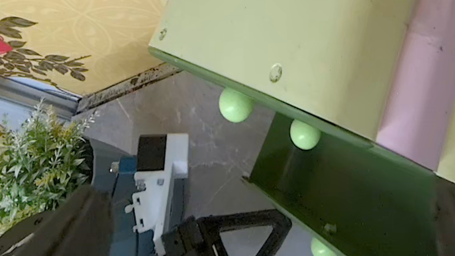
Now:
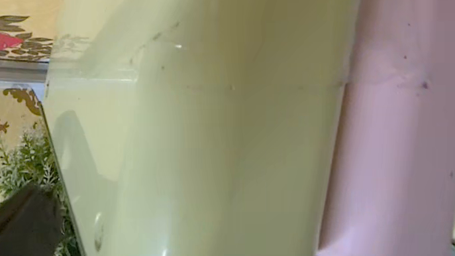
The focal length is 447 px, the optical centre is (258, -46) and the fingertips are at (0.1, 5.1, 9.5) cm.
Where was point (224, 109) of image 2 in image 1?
[367, 9]
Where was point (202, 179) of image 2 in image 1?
[351, 41]
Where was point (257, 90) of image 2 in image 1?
[380, 7]
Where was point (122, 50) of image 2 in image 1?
out of view
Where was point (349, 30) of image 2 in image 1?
out of view
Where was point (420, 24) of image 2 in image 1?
[443, 13]
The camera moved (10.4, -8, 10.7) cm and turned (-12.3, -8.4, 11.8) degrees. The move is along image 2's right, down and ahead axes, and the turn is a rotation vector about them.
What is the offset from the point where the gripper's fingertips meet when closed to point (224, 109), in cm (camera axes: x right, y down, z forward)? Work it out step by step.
Match in image 1: (367, 9)
Lens distortion: small
Without the rotation = (367, 9) rotated by (12.3, 8.4, -11.8) degrees = (439, -118)
Parallax in y = -118 - 109 = -227 px
Pixels from centre = -118 - (-46) = -72 px
Depth = (focal length × move down - pixels from centre × move ahead) / parallax = (447 × (-8) - (-72) × 10.7) / (-227) = (-3576 - (-770.4)) / (-227) = -2805.6 / (-227) = 12.4 cm
Right of the camera ≈ -0.9 cm
Down from the camera ≈ 4.0 cm
Offset = (right, down, depth) - fingertips = (-0.9, 4.0, 12.4) - (0.1, 5.1, 9.5) = (-1.0, -1.1, 2.9) cm
Between the fingers? no
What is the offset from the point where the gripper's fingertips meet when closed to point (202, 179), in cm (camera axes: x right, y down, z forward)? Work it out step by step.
Match in image 1: (351, 41)
Lens distortion: small
Without the rotation = (351, 41) rotated by (12.3, 8.4, -11.8) degrees = (427, -82)
Parallax in y = -82 - 179 = -261 px
Pixels from centre = -82 - (-46) = -36 px
Depth = (focal length × move down - pixels from centre × move ahead) / parallax = (447 × (-8) - (-36) × 10.7) / (-261) = (-3576 - (-385.2)) / (-261) = -3190.8 / (-261) = 12.2 cm
Right of the camera ≈ -1.6 cm
Down from the camera ≈ 5.8 cm
Offset = (right, down, depth) - fingertips = (-1.6, 5.8, 12.2) - (0.1, 5.1, 9.5) = (-1.7, 0.7, 2.7) cm
Between the fingers? no
